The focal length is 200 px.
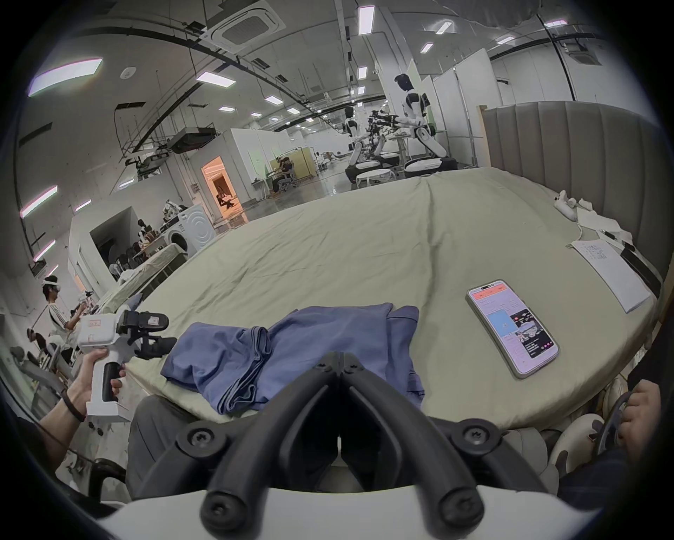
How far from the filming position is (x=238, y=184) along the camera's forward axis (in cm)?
657.4

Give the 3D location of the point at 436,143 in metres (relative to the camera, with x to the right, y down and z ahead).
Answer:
(1.284, -1.617, 2.025)

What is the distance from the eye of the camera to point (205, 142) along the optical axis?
5.40 meters

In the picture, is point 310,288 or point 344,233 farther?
point 344,233

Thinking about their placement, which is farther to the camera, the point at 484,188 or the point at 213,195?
the point at 213,195

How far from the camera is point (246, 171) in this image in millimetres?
6337

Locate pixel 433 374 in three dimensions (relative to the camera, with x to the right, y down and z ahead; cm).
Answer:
(10.4, 11.3, 18.2)

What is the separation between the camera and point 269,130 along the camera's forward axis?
6.68m

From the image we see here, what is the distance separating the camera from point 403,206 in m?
0.63

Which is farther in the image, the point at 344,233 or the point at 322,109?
the point at 322,109

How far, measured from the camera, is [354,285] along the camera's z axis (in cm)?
35.4

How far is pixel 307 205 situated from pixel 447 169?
6.668ft

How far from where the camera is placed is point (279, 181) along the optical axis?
21.998 feet

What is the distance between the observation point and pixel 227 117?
19.317ft

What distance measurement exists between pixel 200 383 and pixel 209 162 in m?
8.62

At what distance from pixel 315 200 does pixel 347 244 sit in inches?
28.56

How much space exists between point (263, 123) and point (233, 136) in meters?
1.69

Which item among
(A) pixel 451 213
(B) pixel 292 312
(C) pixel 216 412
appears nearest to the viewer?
(C) pixel 216 412

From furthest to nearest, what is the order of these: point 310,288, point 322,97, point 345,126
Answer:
point 322,97 > point 345,126 > point 310,288

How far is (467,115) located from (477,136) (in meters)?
0.40

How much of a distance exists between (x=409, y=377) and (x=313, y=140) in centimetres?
856.7

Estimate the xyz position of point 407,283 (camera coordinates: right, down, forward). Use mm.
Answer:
(115, 22, 315)

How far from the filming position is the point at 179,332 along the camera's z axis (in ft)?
1.28
